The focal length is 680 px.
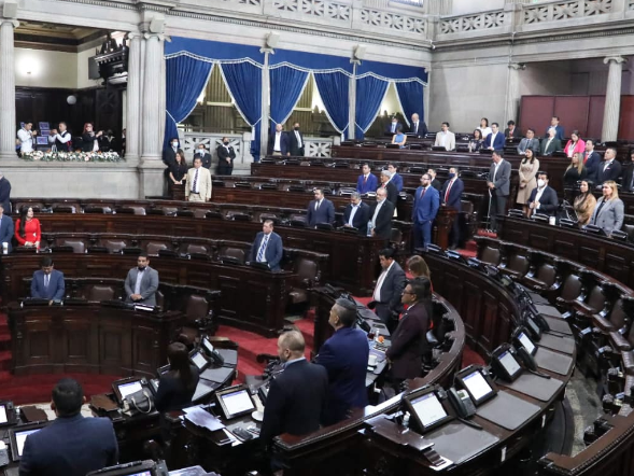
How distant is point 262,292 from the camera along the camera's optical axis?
29.3 ft

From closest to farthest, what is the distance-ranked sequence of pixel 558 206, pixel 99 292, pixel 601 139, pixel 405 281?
1. pixel 405 281
2. pixel 99 292
3. pixel 558 206
4. pixel 601 139

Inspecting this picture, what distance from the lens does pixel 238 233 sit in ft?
36.8

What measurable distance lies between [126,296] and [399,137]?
11161 mm

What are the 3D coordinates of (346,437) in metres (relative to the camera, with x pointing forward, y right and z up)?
(4.08, 0.18, -1.21)

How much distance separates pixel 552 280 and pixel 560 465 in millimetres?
5006

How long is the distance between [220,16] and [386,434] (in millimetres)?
15283

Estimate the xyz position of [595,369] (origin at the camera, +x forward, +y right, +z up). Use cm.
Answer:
(589, 244, -115)

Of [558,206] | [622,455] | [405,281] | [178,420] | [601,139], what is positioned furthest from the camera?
[601,139]

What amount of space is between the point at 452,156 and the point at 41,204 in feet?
28.5

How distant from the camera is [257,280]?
353 inches

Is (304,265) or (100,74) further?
(100,74)

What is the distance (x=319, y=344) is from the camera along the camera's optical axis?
819 cm

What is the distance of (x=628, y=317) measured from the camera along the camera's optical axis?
581cm

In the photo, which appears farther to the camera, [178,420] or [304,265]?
[304,265]

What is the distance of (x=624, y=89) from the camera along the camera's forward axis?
19121mm

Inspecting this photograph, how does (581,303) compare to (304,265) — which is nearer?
(581,303)

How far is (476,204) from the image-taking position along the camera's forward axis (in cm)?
1275

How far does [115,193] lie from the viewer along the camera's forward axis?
15.3 m

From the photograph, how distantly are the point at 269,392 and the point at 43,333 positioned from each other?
4.90 metres

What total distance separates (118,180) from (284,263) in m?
7.24

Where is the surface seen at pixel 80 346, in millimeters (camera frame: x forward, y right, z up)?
(8086, -2825, -1292)

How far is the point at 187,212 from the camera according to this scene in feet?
38.1
